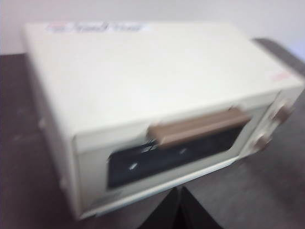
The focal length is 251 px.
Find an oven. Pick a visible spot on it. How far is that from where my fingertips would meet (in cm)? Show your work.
Where the fingertips would meet: at (182, 194), depth ≈ 12.3 cm
Oven: at (165, 94), depth ≈ 28.5 cm
Forward = object depth - fingertip depth = 28.5 - 12.3 = 16.2 cm
Right of the fingertips ≈ -1.7 cm
Down from the fingertips ≈ -7.4 cm
Total distance = √(forward² + right² + down²) = √(16.2² + (-1.7)² + (-7.4)²) = 17.9 cm
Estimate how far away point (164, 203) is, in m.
0.103
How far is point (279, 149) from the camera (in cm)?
58.8
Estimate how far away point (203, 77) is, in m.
0.329
